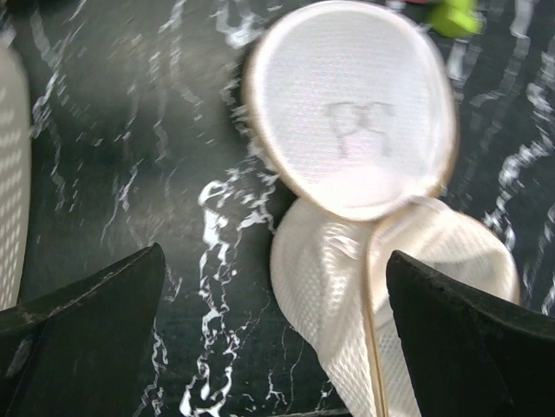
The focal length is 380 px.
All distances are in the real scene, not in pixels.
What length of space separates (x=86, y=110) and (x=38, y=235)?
0.09 meters

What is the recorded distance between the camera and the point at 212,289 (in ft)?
0.96

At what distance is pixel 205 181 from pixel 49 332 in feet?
0.64

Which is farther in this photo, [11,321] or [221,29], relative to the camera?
[221,29]

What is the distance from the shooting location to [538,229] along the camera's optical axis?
0.40m

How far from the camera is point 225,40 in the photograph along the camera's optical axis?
0.812ft

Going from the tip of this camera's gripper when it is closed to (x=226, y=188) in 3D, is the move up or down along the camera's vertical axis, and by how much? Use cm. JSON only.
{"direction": "up", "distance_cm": 3.5}

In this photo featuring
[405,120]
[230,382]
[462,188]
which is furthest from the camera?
[462,188]

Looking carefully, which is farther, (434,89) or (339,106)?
(434,89)

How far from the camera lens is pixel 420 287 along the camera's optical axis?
11.2cm

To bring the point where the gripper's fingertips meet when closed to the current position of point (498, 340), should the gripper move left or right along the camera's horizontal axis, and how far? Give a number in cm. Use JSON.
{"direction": "right", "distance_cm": 4.5}

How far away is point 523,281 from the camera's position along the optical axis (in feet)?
1.35

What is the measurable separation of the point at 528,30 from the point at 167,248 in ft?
1.16

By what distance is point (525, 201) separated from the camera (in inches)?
14.95

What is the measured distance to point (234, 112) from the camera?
0.26 m

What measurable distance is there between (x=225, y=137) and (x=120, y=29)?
0.301ft

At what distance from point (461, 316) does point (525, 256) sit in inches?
15.34

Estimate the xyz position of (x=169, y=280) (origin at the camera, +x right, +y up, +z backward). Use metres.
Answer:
(-0.080, -0.053, -0.278)

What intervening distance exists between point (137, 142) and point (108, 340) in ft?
0.56

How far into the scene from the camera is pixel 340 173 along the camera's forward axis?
24.8cm

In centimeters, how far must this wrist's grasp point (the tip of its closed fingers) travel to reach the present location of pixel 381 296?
9.7

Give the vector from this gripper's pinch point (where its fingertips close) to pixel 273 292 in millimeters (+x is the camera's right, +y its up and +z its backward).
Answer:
(-1, -49, -161)

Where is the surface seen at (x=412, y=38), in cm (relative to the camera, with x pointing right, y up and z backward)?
(9.9, 12.4, -27.4)

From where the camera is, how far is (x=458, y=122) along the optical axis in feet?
1.07

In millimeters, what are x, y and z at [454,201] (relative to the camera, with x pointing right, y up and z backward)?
(165, 7, -349)

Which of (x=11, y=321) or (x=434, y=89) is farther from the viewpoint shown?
(x=434, y=89)

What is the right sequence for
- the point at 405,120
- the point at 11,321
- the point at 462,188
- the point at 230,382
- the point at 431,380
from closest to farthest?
1. the point at 11,321
2. the point at 431,380
3. the point at 405,120
4. the point at 230,382
5. the point at 462,188
